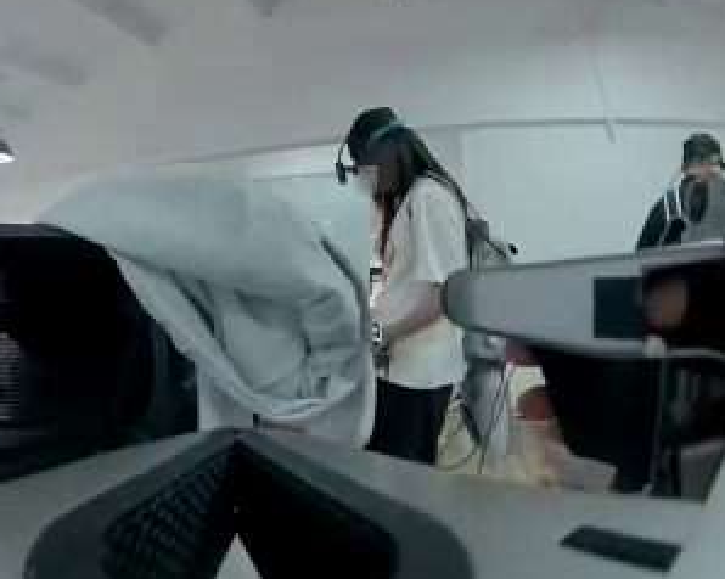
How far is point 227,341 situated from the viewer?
20.1 centimetres

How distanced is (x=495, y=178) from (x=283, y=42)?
7.296 feet

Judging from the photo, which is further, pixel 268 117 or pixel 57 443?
pixel 268 117

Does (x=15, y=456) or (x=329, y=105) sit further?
(x=329, y=105)

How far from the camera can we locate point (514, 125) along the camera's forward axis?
107.81 inches

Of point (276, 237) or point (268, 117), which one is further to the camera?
point (268, 117)

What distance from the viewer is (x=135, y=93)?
3.37 metres

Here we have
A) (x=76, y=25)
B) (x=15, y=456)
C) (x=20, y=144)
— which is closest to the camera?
(x=15, y=456)

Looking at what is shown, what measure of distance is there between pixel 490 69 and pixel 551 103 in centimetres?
52.1

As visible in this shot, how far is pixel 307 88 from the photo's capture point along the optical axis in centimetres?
298.7

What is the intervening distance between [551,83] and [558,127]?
330 mm

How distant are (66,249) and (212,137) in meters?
3.70

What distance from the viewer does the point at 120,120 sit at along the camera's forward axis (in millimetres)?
3488

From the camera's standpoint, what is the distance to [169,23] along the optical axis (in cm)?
299.0

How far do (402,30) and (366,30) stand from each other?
315 millimetres

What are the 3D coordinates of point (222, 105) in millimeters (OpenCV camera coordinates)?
(-1310, -1854, 3191)

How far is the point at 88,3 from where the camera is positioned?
7.042ft

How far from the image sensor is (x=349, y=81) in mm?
2900

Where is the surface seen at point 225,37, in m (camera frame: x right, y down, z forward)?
(-1.240, -2.581, 3.026)

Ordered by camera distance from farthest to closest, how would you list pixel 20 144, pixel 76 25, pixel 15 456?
1. pixel 20 144
2. pixel 76 25
3. pixel 15 456

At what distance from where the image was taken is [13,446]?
0.17 metres

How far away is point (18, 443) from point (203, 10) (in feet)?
13.93

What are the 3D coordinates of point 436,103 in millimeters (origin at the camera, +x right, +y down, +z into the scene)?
(652, -1434, 2793)
